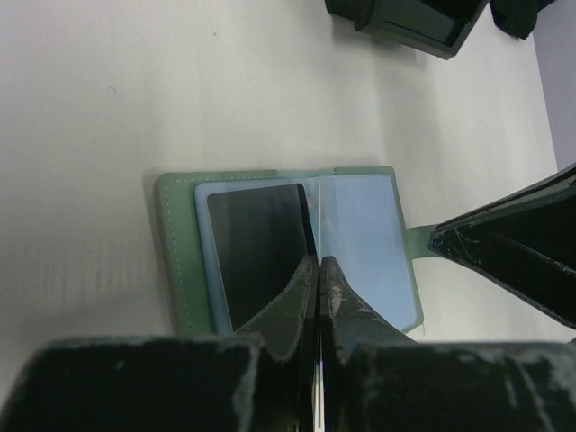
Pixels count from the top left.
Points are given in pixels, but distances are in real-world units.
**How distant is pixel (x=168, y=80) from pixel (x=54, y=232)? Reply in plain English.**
My estimate is 7.5 centimeters.

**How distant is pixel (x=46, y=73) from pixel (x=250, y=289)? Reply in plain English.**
My estimate is 10.5 centimeters.

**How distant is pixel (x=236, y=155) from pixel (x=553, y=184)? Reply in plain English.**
My estimate is 14.4 centimeters.

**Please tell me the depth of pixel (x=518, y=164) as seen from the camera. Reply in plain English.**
Close to 44.5 centimeters.

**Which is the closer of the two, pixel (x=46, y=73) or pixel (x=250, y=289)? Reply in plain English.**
Pixel (x=46, y=73) is closest.

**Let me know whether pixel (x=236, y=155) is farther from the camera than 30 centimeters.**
Nope.

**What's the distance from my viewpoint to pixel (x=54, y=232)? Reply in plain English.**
Pixel (x=54, y=232) sits about 13.1 centimeters away.

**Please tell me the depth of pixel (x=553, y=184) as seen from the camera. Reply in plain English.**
It's about 16.3 centimeters away.

